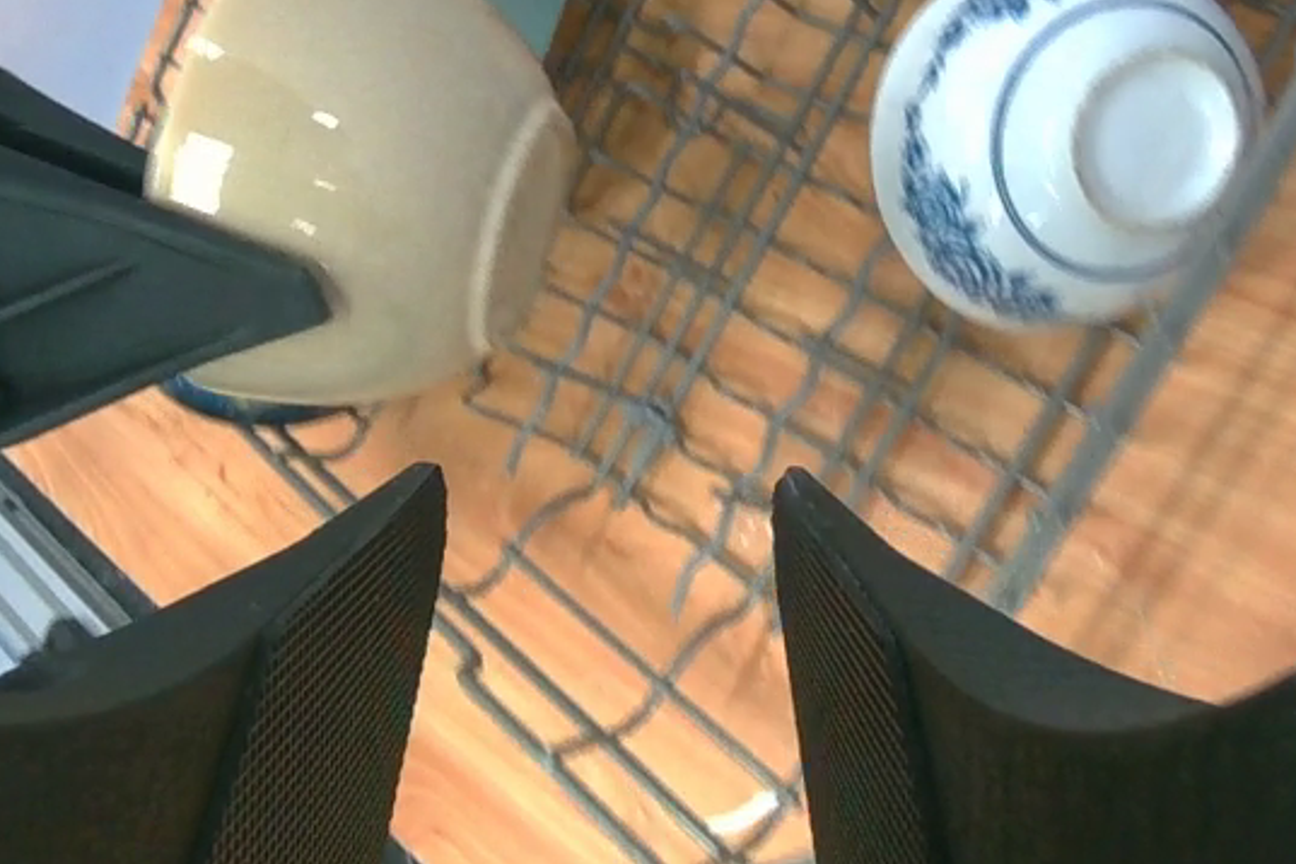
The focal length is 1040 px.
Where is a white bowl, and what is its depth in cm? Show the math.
Pixel: (1072, 102)
Edges: (891, 55), (1210, 215)
Apparent size = √((1210 − 891)² + (215 − 55)²) = 357 px
Actual size ≈ 9.8 cm
Distance = focal length × actual size ÷ apparent size = 1040 × 9.8 ÷ 357 = 28.5 cm
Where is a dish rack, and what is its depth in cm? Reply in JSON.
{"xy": [737, 351], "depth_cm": 41.7}
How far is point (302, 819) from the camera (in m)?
0.086
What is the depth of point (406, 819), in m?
0.469
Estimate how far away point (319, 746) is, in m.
0.090
